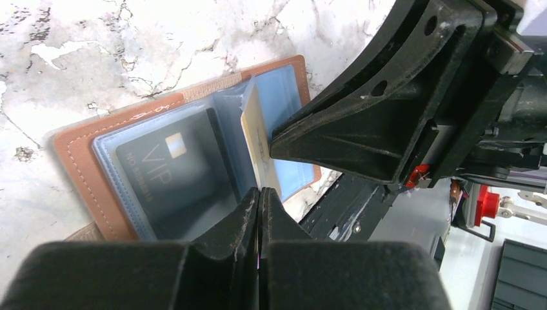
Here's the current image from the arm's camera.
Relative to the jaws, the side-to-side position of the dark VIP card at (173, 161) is 0.043 meters left.
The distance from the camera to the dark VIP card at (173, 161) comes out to 0.138 meters.
